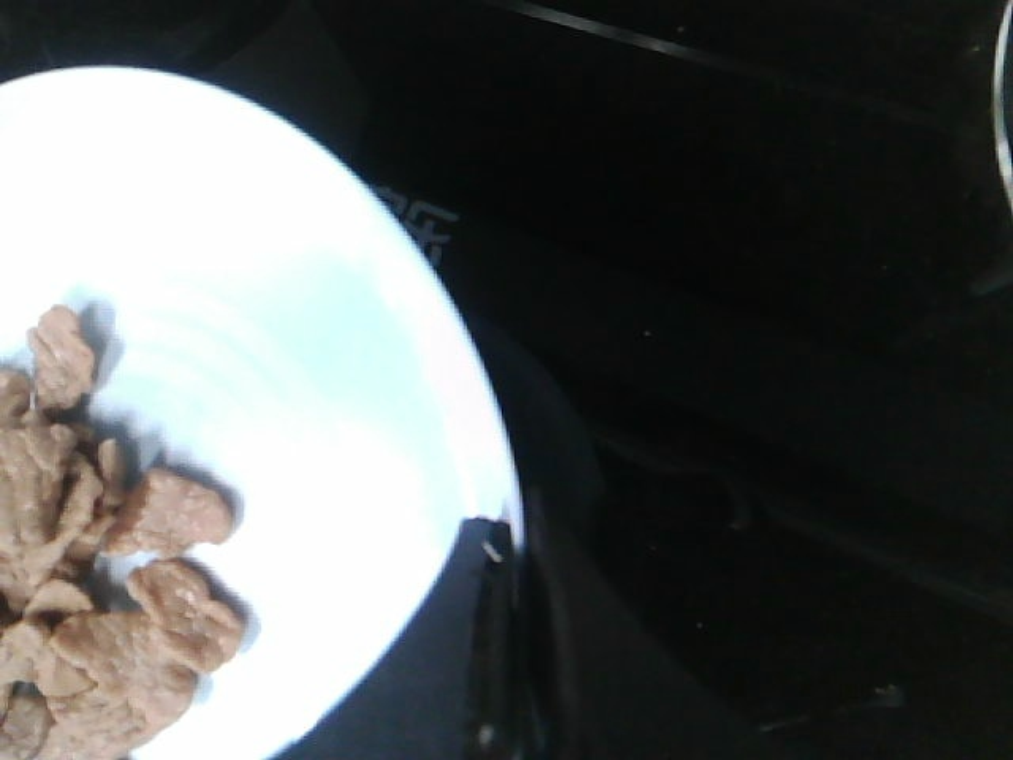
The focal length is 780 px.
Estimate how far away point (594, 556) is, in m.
0.18
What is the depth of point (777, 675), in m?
0.17
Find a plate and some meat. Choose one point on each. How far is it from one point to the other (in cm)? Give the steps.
Plate: pixel (290, 357), depth ≈ 13.6 cm
Meat: pixel (170, 513), depth ≈ 13.8 cm
Offset across the image ≈ 3.5 cm
Depth offset = 13.8 − 13.6 = 0.2 cm
Total distance = √(offset across the image² + depth offset²) = √(3.5² + 0.2²) = 3.5 cm
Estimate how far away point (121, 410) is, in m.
0.14
